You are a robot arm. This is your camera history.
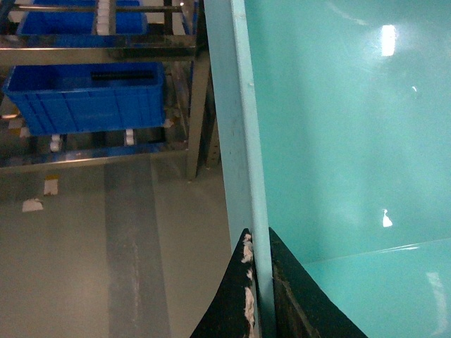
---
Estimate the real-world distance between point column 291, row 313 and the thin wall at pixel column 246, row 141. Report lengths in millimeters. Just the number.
44
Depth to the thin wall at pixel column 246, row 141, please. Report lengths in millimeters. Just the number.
75
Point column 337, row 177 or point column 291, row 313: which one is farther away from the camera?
point column 337, row 177
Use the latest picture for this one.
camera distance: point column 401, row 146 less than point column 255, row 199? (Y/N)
N
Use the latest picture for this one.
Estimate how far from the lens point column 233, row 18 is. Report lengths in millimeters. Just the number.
80
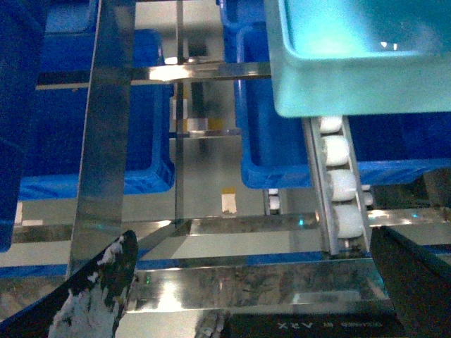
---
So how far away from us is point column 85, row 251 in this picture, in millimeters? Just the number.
217
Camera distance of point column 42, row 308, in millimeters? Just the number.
65
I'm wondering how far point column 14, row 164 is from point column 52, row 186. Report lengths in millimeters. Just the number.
332
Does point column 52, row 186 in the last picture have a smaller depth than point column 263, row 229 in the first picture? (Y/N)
N
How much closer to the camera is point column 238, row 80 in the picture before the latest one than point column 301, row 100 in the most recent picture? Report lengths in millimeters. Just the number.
169
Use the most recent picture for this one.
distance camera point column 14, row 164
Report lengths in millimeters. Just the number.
262
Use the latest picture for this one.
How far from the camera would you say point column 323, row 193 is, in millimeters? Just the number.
268
